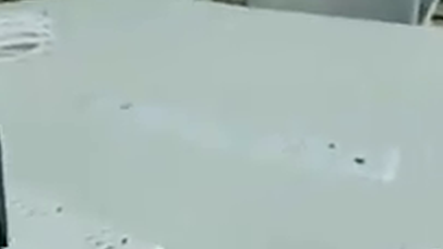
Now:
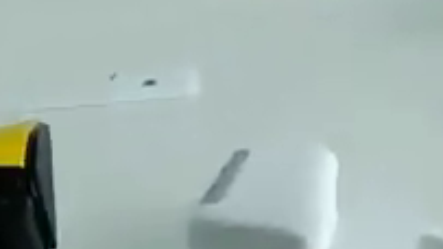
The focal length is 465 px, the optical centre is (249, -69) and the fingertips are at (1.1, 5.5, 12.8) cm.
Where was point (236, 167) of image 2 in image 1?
out of view
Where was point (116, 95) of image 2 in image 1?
[329, 164]
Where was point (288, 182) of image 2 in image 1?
out of view
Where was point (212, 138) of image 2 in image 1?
[386, 227]
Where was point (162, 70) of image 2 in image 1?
[373, 150]
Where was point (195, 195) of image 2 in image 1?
out of view
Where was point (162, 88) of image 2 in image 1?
[368, 169]
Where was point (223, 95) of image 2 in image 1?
[413, 187]
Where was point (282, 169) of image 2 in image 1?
out of view
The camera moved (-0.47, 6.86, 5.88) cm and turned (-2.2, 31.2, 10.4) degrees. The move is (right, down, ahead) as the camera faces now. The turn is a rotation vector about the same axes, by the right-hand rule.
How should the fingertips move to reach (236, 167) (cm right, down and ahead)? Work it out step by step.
Same point in image 1: out of view, so can't triangulate
Depth ≈ 14.0 cm
Right of the camera ≈ -0.4 cm
Down from the camera ≈ 7.8 cm
From the fingertips = (right, down, depth) - fingertips = (-0.4, 7.8, 14.0) - (1.1, 5.5, 12.8) = (-1.5, 2.3, 1.2) cm
Would the fingertips close on that exact spot? no
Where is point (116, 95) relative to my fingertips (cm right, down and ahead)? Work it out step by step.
Same point in image 1: (329, 164)
Lens distortion: too large to triangulate
Depth ≈ 28.7 cm
Right of the camera ≈ -8.9 cm
Down from the camera ≈ 10.9 cm
From the fingertips = (right, down, depth) - fingertips = (-8.9, 10.9, 28.7) - (1.1, 5.5, 12.8) = (-10.0, 5.4, 15.9) cm
Would the fingertips close on that exact spot? no
